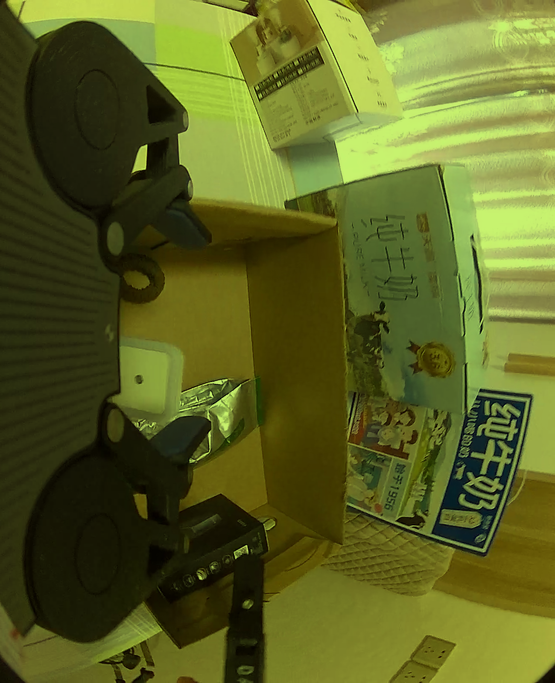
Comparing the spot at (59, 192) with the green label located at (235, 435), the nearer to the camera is the spot at (59, 192).
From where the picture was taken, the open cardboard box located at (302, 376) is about 29 cm away.
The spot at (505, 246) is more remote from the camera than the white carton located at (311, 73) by 66 cm.
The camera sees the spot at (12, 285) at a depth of 3 cm.
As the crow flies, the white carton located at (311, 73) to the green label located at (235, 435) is 38 cm.
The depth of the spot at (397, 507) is 39 cm.
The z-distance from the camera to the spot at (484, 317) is 33 cm.
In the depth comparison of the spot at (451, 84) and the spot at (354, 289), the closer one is the spot at (354, 289).
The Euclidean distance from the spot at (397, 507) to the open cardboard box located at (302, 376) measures 27 cm.
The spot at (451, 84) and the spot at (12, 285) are 133 cm apart.
